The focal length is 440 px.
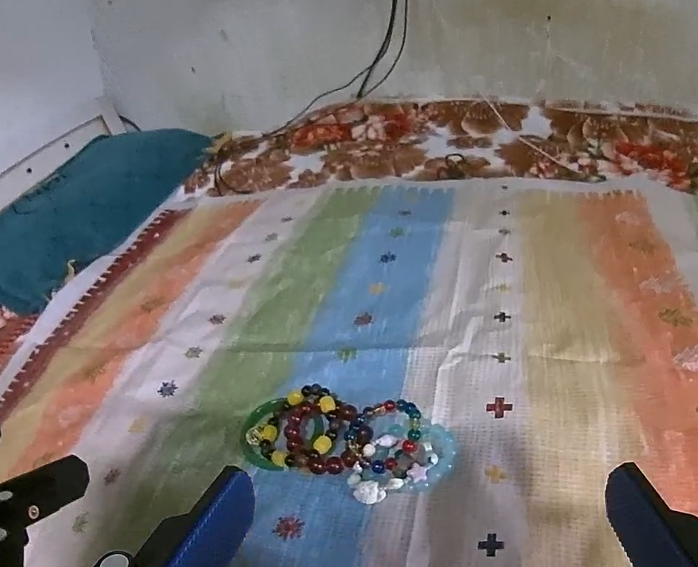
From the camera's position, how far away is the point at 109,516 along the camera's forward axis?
295 millimetres

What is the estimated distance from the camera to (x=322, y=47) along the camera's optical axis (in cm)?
91.7

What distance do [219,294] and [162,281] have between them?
0.138 meters

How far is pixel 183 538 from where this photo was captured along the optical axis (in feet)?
0.253

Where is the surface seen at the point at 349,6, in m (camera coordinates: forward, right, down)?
(0.844, -0.031, -0.616)

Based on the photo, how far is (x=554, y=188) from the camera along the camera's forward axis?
635 mm

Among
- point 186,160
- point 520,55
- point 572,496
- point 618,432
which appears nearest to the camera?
point 572,496

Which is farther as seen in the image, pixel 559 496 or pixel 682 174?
pixel 682 174

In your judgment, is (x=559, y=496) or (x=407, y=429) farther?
(x=407, y=429)

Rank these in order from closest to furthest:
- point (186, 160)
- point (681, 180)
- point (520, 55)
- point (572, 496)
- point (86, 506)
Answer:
point (572, 496) < point (86, 506) < point (681, 180) < point (520, 55) < point (186, 160)

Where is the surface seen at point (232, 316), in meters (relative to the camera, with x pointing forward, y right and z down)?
(0.506, -0.138, 0.035)

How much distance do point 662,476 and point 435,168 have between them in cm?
63.5

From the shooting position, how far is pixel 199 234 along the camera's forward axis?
2.400 ft

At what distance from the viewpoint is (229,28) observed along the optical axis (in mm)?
949

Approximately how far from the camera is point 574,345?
0.349m

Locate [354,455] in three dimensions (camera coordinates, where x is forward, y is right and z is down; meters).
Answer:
(0.306, 0.001, 0.124)

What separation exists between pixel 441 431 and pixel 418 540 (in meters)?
0.089

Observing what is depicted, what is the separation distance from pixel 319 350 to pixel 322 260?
0.541 feet

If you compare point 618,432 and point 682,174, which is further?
point 682,174

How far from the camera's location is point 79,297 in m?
0.669

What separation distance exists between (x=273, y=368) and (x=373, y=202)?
0.350 m

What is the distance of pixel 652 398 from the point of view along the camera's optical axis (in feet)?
0.929

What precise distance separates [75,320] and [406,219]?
533mm
